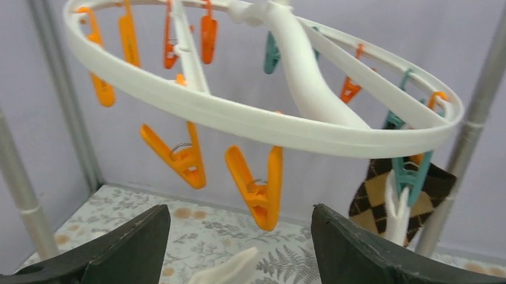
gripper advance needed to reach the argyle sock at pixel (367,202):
12.7 centimeters
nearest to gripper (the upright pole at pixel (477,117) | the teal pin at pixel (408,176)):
the teal pin
